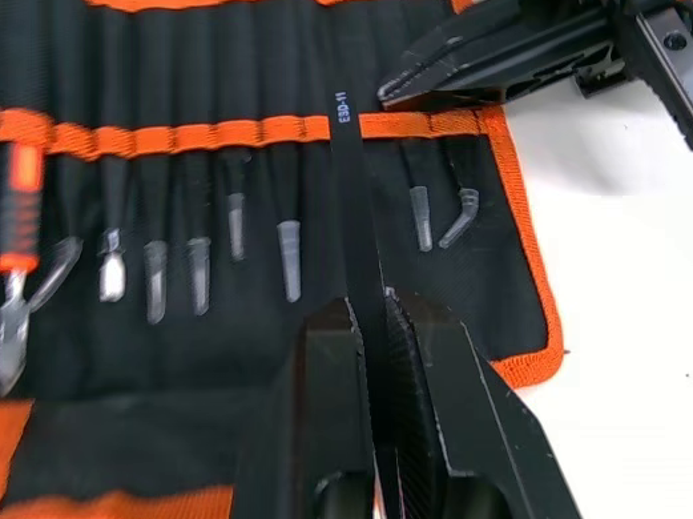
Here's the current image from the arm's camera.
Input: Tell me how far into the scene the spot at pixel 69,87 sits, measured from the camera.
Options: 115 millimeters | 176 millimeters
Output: 176 millimeters
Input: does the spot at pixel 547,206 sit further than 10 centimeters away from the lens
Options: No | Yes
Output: Yes
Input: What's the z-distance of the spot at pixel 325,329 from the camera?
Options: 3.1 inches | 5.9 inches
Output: 3.1 inches
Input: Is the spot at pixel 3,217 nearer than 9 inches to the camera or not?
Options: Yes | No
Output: Yes
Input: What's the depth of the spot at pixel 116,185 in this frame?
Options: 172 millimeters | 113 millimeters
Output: 172 millimeters
